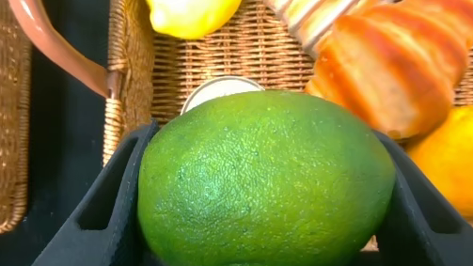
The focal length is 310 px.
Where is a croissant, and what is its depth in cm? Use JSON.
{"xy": [404, 54], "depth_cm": 15.8}
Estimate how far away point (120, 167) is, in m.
0.101
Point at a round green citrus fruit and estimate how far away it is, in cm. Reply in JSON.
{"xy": [262, 189], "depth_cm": 7.4}
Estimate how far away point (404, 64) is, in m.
0.158
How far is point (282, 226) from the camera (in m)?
0.074
